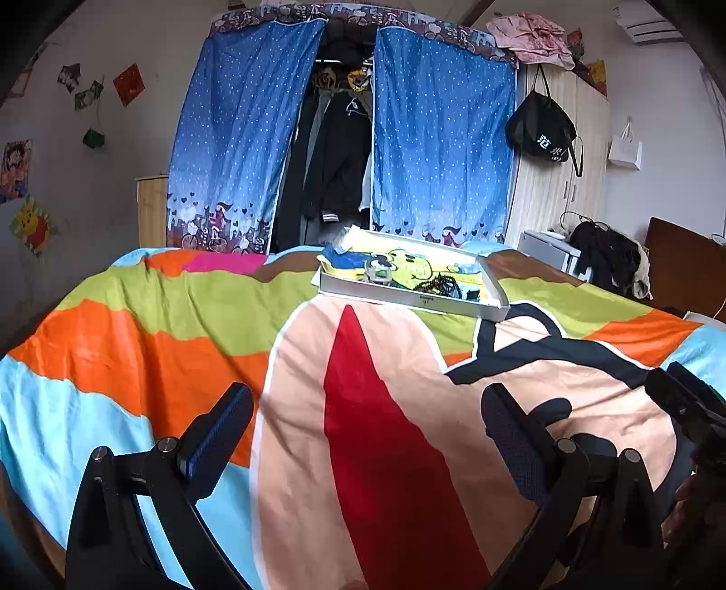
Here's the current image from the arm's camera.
### Compute the depth difference, the point at 418,130 minus the colourful cartoon bedspread located at 182,327. Round it. Tell me briefly.
65 cm, approximately.

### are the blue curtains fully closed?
no, they're parted in the middle so you can see clothes hanging behind them.

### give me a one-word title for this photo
bedroom

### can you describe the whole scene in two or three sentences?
a bed with a bright, multicoloured cover fills most of the view, with a shallow white box of colourful items lying on it. behind it, blue curtains hang in front of some clothes, next to a pale wooden cupboard with a black bag hanging on it. black gripper arms stick up at the bottom of the photo, and there are pictures stuck on the left wall.

